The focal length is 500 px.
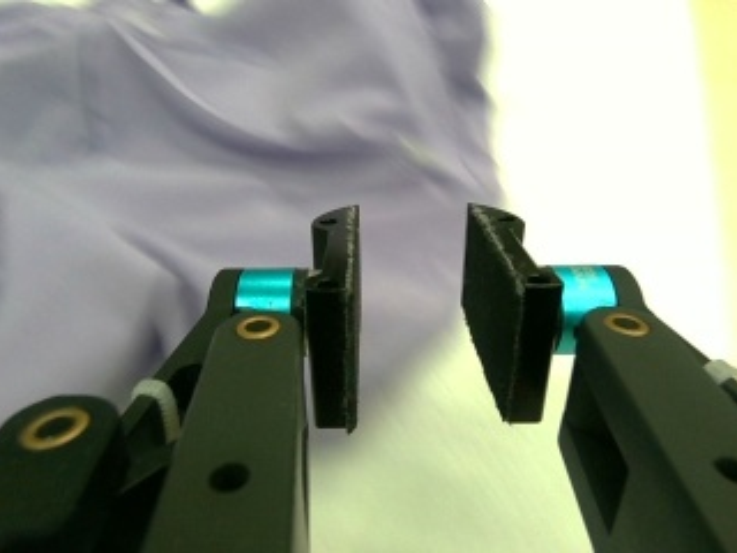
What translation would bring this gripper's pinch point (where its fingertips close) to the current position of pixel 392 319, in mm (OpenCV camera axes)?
(-1, 9, 64)

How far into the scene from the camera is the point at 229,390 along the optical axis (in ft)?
0.203

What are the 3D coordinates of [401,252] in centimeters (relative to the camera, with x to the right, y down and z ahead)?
(1.3, -0.9, 19.4)

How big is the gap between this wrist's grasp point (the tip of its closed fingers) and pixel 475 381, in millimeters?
58

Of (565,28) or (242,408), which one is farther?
(565,28)

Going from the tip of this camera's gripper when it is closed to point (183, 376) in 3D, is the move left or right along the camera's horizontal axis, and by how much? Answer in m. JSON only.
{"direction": "left", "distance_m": 0.036}

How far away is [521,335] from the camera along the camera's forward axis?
0.082 metres

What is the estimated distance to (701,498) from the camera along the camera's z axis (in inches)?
1.81

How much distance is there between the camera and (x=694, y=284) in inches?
6.73

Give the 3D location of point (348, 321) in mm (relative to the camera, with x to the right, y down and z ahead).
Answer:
(-3, 7, 84)

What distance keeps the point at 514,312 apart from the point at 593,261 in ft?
0.378

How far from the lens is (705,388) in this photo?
61 millimetres

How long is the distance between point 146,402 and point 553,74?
0.261 meters

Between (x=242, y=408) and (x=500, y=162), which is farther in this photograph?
(x=500, y=162)

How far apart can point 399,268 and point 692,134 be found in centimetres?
14.7

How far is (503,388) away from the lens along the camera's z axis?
8.9cm

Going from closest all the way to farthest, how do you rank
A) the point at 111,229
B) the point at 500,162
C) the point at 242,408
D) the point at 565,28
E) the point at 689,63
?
1. the point at 242,408
2. the point at 111,229
3. the point at 500,162
4. the point at 689,63
5. the point at 565,28

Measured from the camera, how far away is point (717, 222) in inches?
7.37

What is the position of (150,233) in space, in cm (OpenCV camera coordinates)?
(-8.2, -1.6, 18.9)

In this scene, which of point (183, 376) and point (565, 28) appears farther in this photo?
point (565, 28)

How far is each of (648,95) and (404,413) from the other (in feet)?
0.652

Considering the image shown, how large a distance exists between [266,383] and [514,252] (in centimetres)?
5.2

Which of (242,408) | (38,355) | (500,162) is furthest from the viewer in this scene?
(500,162)

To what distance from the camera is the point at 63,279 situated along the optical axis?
7.00 inches

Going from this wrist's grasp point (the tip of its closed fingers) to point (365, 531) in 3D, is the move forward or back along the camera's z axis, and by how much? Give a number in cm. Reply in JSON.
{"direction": "forward", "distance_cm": 2.2}

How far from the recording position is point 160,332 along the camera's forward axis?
6.74 inches
